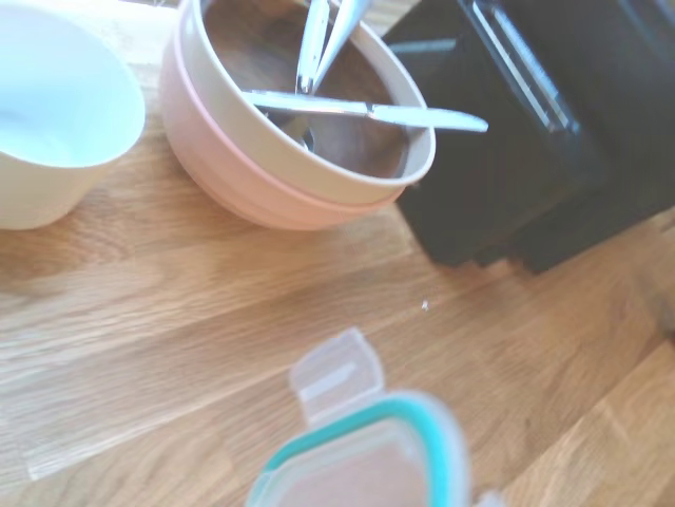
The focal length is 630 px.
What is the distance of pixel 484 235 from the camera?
1.758ft

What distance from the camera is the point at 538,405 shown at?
56.2 cm

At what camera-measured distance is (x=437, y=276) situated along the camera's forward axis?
0.567 metres

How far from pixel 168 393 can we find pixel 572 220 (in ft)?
1.242

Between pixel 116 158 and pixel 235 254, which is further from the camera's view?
pixel 235 254

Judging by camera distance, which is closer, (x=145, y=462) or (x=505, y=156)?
(x=145, y=462)

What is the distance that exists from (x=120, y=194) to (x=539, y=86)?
327mm

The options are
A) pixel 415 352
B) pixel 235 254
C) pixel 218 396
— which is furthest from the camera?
pixel 415 352

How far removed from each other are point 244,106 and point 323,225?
0.352ft

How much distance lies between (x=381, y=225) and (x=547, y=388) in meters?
0.215

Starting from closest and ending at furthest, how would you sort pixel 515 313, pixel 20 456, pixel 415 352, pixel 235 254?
pixel 20 456
pixel 235 254
pixel 415 352
pixel 515 313

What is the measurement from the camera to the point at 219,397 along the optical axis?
0.385 m

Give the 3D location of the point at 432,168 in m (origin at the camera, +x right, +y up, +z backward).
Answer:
(0.075, 0.077, -0.549)

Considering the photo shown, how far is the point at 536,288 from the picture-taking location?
652 millimetres

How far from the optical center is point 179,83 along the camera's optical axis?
36.7 cm

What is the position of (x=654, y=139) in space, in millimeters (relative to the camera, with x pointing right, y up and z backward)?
(238, 90, -492)

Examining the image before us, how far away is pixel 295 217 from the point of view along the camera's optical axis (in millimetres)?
404

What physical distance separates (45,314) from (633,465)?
53.1cm

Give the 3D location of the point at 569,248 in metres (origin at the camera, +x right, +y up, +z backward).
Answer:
(0.209, 0.008, -0.598)

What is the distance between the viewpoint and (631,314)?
2.440 ft

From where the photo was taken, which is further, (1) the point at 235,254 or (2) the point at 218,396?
(1) the point at 235,254

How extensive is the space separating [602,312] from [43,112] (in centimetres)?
58.6

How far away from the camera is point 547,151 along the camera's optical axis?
0.494 m
